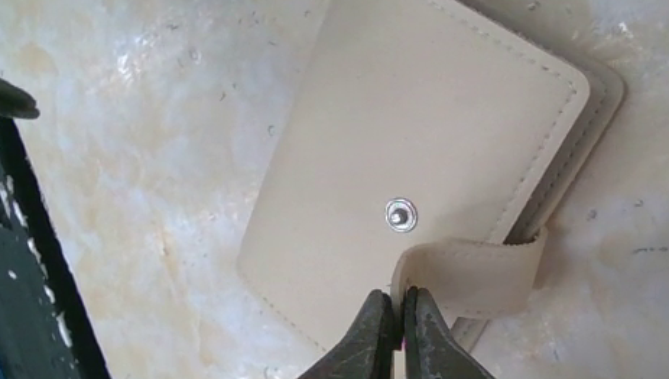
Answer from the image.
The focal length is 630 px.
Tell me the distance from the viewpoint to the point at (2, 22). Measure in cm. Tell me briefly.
The depth at the point at (2, 22) is 28.1 cm.
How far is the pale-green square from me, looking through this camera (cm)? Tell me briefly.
This photo doesn't show any pale-green square.
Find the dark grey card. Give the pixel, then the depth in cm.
I'd need a view that shows the dark grey card, and this one doesn't.
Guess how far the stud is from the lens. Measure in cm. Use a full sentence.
The picture puts the stud at a depth of 16.0 cm.
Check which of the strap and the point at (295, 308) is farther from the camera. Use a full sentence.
Comparing how far the strap and the point at (295, 308) are from the camera, the farther is the point at (295, 308).
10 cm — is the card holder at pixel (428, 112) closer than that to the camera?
no
